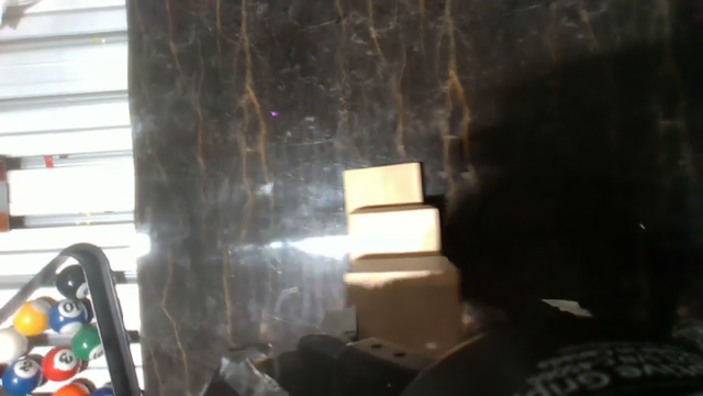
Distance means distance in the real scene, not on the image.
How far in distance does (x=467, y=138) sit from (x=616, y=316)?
162mm

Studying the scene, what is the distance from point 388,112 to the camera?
1.175ft

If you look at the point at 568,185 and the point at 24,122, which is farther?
the point at 24,122

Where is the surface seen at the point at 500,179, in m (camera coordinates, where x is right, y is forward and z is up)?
(0.101, 0.354, 0.015)

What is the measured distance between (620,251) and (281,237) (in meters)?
0.24

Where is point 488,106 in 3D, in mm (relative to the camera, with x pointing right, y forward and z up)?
(92, 354, 68)

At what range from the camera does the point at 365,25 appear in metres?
0.36

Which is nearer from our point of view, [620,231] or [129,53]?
[620,231]

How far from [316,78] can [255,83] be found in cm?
4.5

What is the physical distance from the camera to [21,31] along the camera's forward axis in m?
0.38

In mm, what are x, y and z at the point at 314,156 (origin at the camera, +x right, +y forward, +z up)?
(-32, 362, 32)

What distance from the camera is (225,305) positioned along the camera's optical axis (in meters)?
0.37

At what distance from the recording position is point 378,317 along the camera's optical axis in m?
0.21

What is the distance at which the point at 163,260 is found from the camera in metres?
0.37

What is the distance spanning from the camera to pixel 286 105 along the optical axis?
1.191 ft

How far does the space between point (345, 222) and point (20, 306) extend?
249 millimetres

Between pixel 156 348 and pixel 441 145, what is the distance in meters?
0.26

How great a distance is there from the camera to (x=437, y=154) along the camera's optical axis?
1.169 feet

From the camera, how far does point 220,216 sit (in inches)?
14.41

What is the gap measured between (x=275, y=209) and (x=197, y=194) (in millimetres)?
59

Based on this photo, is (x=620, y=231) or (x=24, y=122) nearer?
(x=620, y=231)
